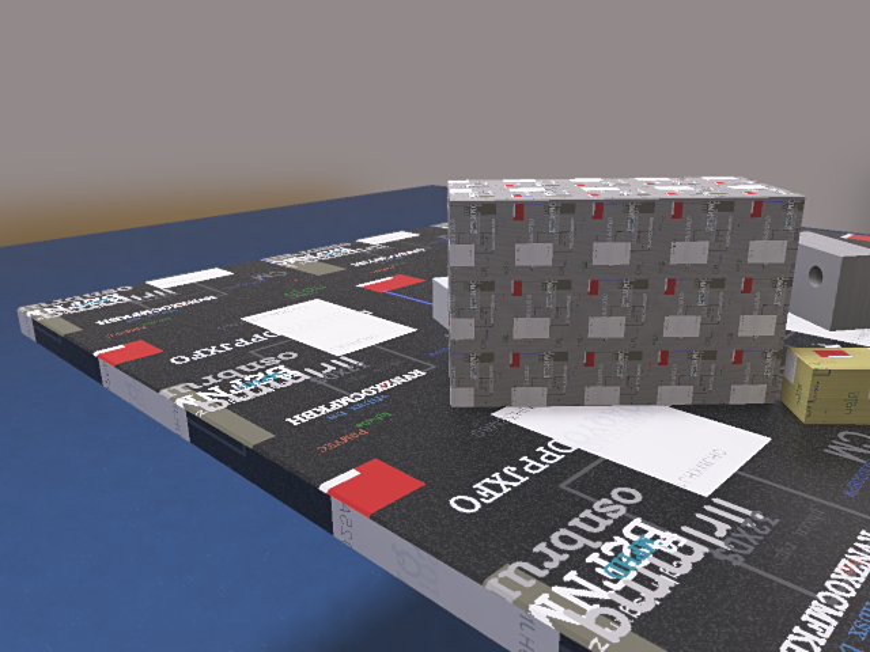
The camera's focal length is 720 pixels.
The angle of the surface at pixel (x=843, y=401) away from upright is 0 degrees.
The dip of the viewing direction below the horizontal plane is 18 degrees.
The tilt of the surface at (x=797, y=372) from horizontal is 90 degrees.
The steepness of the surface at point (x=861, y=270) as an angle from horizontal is 90 degrees.
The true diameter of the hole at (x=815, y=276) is 2.0 cm.
